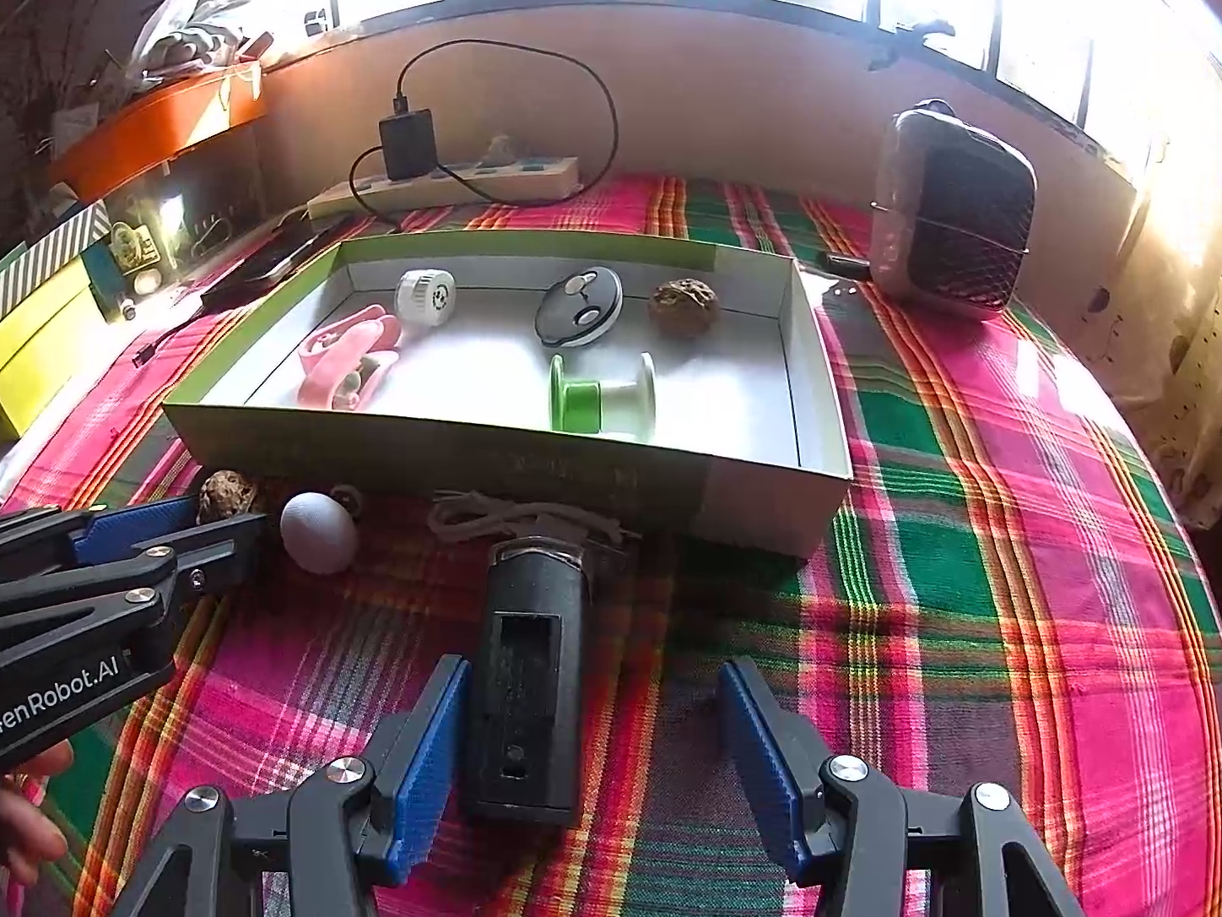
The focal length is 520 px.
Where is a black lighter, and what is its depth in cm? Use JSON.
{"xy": [521, 742], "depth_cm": 9.7}
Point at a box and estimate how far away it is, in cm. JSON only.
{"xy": [743, 460], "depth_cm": 12.0}
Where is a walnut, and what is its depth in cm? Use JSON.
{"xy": [681, 307], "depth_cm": 19.6}
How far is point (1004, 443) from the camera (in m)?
0.184
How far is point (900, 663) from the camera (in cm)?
12.4
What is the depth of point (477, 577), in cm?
14.3
